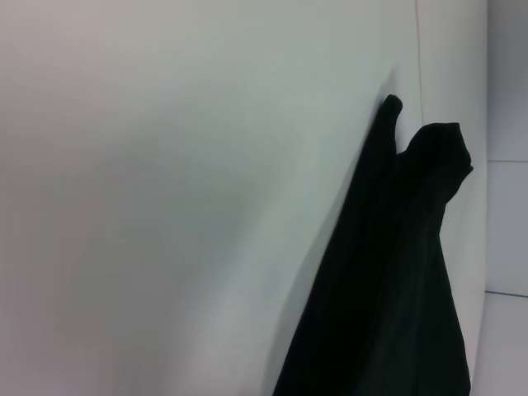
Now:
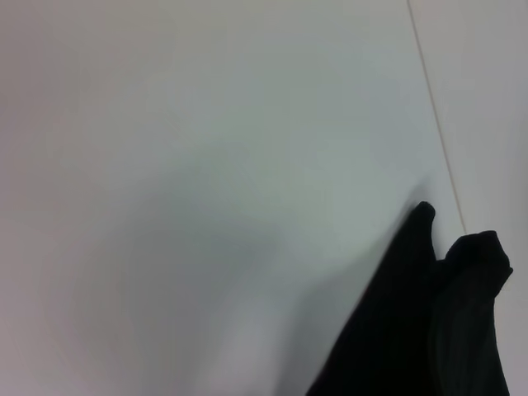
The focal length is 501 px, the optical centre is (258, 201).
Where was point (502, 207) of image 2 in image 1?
[448, 38]
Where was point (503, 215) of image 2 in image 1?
[447, 47]
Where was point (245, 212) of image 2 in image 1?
out of view
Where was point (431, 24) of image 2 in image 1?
out of view
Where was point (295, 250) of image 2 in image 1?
out of view
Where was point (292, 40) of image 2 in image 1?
out of view
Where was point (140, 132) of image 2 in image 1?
out of view
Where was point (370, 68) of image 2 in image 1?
out of view
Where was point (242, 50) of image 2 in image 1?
out of view
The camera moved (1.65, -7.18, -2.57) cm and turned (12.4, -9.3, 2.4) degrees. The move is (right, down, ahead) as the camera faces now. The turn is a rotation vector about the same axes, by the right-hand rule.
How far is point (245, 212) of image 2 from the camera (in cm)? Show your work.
Match in image 1: out of view, so can't triangulate
Estimated depth ≈ 18.7 cm
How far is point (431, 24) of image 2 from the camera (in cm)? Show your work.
Match in image 1: out of view, so can't triangulate
Estimated depth ≈ 39.7 cm
